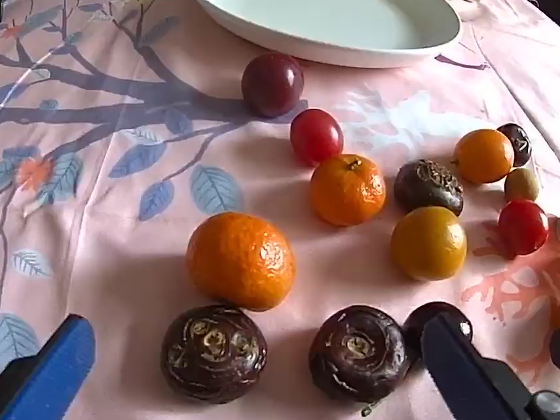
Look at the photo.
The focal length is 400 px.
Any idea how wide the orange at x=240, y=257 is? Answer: Approximately 0.043 metres.
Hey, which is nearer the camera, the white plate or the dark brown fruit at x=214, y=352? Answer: That's the dark brown fruit.
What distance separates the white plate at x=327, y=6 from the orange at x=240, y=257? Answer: Roughly 0.316 metres.
